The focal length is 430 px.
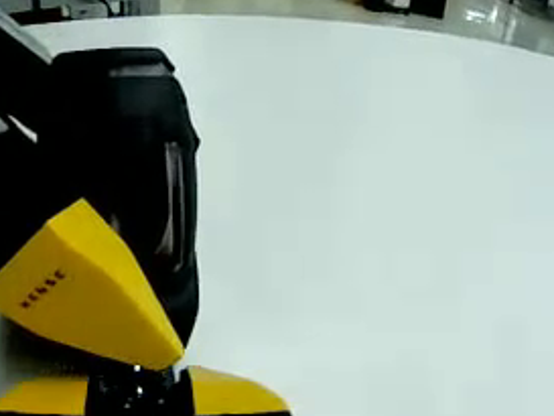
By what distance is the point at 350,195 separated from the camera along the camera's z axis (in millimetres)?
231

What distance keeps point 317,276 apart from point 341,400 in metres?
0.057

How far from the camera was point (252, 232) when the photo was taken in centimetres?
19.4

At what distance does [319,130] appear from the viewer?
0.282 meters

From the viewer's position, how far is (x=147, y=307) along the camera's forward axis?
95 mm

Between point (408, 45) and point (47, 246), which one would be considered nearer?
point (47, 246)

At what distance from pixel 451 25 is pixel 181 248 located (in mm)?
4804

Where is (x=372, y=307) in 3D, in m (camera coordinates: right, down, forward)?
(0.041, 0.041, 0.173)

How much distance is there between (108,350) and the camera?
0.094 metres

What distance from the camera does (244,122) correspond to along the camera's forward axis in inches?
10.71

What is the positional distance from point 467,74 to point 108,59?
1.536ft

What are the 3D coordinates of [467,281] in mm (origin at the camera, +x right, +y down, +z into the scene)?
(96, 36, 195)

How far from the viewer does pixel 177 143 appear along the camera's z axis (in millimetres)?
109

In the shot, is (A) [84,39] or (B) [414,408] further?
(A) [84,39]

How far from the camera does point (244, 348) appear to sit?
0.147 metres

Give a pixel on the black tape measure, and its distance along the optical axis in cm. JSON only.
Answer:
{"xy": [126, 177], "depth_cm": 10.3}

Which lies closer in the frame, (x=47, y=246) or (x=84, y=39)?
(x=47, y=246)

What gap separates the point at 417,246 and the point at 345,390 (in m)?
0.090
